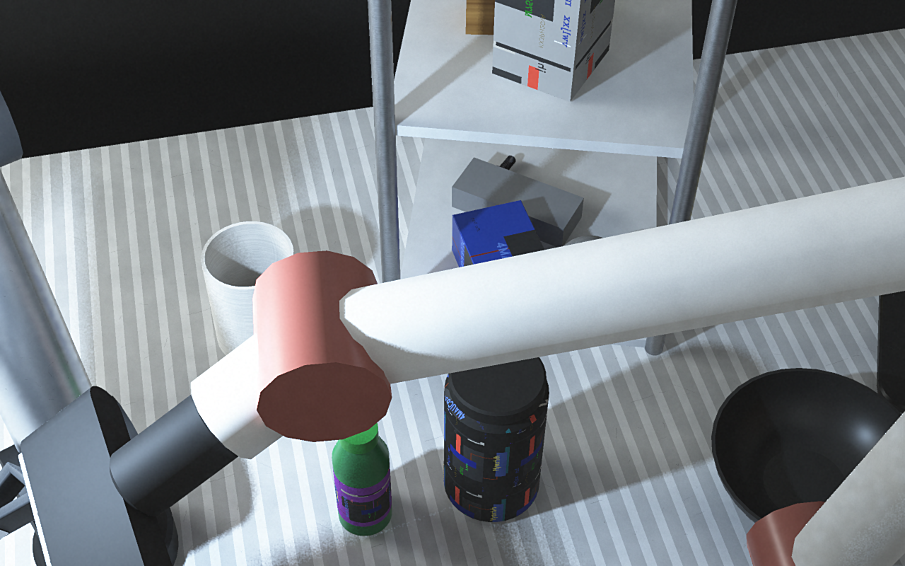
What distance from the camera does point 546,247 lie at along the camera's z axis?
124.7 cm

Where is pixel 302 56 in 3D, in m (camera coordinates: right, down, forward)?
(-0.168, -0.253, 1.452)

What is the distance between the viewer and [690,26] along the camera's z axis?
1.091 meters

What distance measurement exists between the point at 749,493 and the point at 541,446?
0.190 metres

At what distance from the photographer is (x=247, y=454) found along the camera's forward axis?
2.363 feet

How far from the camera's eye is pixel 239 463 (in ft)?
3.600

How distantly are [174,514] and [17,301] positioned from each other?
0.292 meters

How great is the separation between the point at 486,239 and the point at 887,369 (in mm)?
376

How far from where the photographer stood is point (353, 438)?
969 mm

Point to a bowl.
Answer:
(795, 437)

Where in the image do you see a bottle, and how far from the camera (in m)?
(363,482), 0.992 m

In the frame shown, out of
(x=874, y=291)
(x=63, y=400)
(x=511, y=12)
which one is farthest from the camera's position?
(x=511, y=12)

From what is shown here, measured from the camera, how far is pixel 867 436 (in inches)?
43.07

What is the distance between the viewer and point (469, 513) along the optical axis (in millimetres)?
1055

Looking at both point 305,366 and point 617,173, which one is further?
point 617,173

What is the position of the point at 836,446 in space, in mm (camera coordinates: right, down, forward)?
(327, 139, 1105)

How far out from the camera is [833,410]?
1.108 m

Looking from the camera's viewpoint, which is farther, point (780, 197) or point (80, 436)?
point (780, 197)

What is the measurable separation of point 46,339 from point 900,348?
74.1cm
